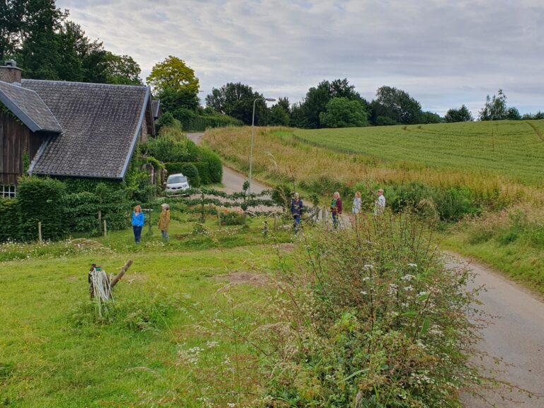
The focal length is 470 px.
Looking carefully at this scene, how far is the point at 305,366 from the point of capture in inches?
164

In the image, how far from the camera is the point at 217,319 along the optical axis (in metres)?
4.69

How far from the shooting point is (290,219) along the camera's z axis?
21.2 ft

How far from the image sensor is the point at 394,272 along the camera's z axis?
5493 millimetres

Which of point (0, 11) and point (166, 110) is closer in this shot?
point (0, 11)

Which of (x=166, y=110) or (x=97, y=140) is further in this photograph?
(x=166, y=110)

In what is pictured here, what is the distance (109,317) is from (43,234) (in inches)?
468

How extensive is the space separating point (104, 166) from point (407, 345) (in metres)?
19.8

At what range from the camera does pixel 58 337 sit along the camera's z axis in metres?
7.95

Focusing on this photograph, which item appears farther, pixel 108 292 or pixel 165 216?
pixel 165 216

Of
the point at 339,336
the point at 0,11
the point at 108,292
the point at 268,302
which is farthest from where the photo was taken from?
the point at 0,11

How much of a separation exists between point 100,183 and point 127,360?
1549 cm

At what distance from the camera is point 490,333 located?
911 centimetres

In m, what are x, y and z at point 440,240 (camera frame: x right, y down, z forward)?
(2.43, 0.53, 6.90)

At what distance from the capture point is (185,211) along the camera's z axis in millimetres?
20597

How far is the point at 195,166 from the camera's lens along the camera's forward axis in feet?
125

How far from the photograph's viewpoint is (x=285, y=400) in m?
3.80

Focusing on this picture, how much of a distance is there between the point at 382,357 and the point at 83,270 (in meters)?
11.4

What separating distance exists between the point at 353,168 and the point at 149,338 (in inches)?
1124

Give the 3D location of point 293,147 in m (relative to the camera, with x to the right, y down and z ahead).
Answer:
(2.28, -6.04, 50.15)

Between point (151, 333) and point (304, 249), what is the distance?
12.0 feet

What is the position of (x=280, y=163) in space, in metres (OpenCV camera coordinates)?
(0.69, -3.30, 37.80)

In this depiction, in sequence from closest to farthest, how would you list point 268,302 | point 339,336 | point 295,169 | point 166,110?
point 339,336
point 268,302
point 295,169
point 166,110
